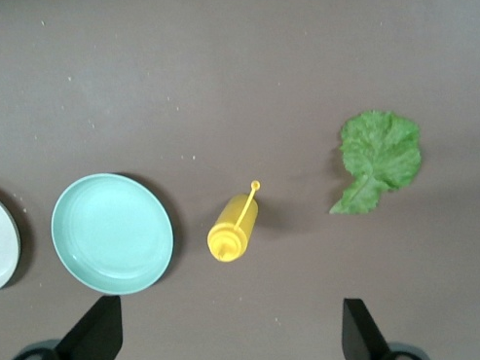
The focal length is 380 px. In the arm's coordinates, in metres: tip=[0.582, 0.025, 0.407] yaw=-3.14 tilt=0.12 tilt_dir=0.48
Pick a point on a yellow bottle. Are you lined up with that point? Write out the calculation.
Yellow bottle: at (231, 232)
Where the gripper would land: (279, 163)
Offset right in the image ≈ -0.049 m
Offset up in the image ≈ -0.059 m
Image right, in the arm's axes = (cos(yaw), sin(yaw)) = (cos(-3.14), sin(-3.14)) = (-1.000, -0.002)
Image up, in the arm's axes = (-sin(yaw), cos(yaw)) = (0.002, -1.000)
Move = offset right × image right + offset up × image up = -0.049 × (-1.000, -0.002) + (-0.059) × (0.002, -1.000) = (0.049, 0.059) m
Target = tip + move = (0.582, 0.025) + (0.049, 0.059) = (0.631, 0.084) m
Distance to move = √(0.049² + 0.059²) = 0.077 m
Lined up (within 0.02 m)? 0.077 ≥ 0.02, so no
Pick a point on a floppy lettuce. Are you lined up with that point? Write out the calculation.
Floppy lettuce: at (380, 149)
Where the gripper would land: (279, 163)
Offset right in the image ≈ 0.145 m
Offset up in the image ≈ 0.023 m
Image right, in the arm's axes = (cos(yaw), sin(yaw)) = (cos(-3.14), sin(-3.14)) = (-1.000, -0.002)
Image up, in the arm's axes = (-sin(yaw), cos(yaw)) = (0.002, -1.000)
Move = offset right × image right + offset up × image up = 0.145 × (-1.000, -0.002) + 0.023 × (0.002, -1.000) = (-0.145, -0.023) m
Target = tip + move = (0.582, 0.025) + (-0.145, -0.023) = (0.437, 0.002) m
Distance to move = √((-0.145)² + (-0.023)²) = 0.147 m
Lined up (within 0.02 m)? 0.147 ≥ 0.02, so no
